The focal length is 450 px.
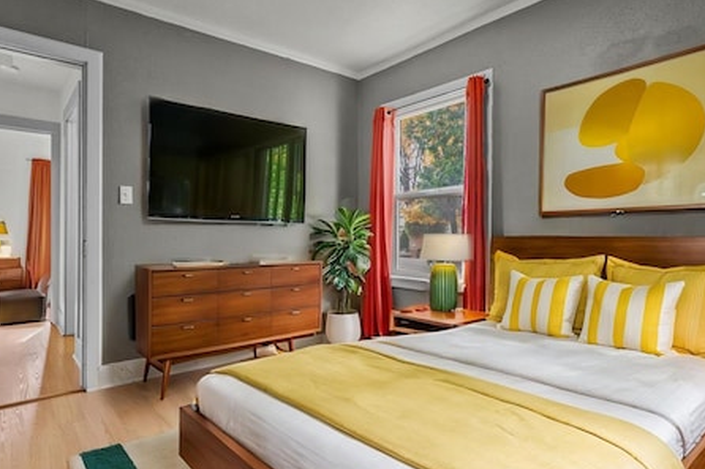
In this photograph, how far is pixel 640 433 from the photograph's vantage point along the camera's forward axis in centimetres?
131

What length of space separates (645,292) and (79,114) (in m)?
3.60

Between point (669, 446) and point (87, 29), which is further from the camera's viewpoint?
point (87, 29)

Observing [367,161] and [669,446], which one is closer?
[669,446]

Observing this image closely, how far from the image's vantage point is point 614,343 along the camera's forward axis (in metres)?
2.20

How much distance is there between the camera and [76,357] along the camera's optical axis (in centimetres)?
368

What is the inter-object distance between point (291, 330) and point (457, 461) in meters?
2.60

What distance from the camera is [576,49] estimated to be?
2936 mm

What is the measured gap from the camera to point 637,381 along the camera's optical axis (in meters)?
1.74

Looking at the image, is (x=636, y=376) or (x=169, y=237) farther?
(x=169, y=237)

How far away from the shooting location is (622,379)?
1.75 m

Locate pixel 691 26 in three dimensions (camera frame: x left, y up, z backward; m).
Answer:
(-1.79, 1.11, -2.48)

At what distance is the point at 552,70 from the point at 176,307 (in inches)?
116

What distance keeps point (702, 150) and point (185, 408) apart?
2820 mm

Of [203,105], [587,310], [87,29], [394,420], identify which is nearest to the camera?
[394,420]

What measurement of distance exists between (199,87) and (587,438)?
337cm

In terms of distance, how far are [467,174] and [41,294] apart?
4.93 meters

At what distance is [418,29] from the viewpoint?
11.9 feet

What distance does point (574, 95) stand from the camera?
9.59ft

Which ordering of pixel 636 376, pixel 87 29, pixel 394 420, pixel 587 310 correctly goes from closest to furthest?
1. pixel 394 420
2. pixel 636 376
3. pixel 587 310
4. pixel 87 29

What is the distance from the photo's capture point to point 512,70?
3263 millimetres

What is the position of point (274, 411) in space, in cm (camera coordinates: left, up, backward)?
(26, -58, -146)

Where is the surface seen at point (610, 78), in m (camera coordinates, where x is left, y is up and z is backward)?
(-1.53, 0.93, -2.77)
